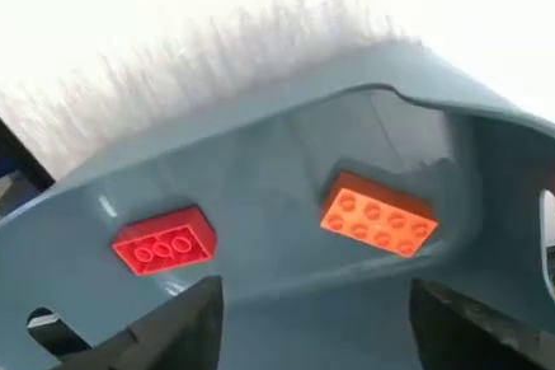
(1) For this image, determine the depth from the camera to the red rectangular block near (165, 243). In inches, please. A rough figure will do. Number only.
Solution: 11
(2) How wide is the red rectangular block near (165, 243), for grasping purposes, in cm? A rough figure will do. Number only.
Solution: 4
